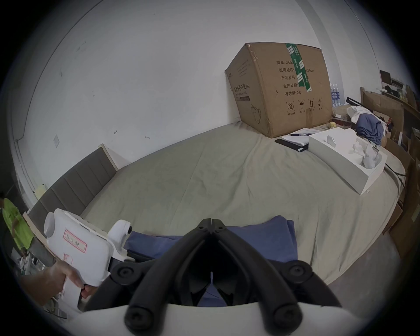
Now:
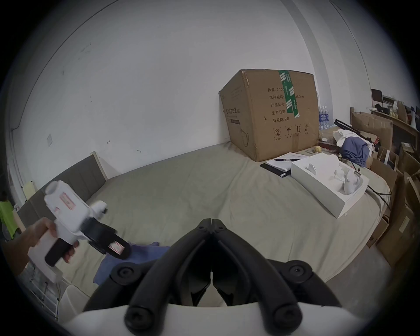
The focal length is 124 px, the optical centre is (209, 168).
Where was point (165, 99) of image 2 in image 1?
[169, 82]
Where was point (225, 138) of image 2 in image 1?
[235, 118]
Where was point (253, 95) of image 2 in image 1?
[262, 68]
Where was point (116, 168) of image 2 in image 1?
[126, 157]
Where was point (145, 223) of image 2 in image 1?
[156, 207]
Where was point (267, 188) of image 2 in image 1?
[285, 162]
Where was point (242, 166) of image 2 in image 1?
[256, 143]
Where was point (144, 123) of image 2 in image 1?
[150, 109]
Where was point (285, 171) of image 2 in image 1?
[302, 145]
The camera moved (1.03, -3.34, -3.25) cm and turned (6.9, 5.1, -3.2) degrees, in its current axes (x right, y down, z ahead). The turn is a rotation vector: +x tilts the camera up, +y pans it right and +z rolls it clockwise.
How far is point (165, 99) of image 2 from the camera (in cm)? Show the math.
In image 1: (169, 82)
Lens distortion: too large to triangulate
Depth ~ 99.4 cm
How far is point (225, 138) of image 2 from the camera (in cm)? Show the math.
In image 1: (235, 118)
Lens distortion: small
Corrected for the turn = (235, 118) rotated by (-6.9, -5.1, 3.2) degrees = (225, 136)
Disparity in y = 136 - 138 = -2 px, too small to triangulate
Depth ~ 120.8 cm
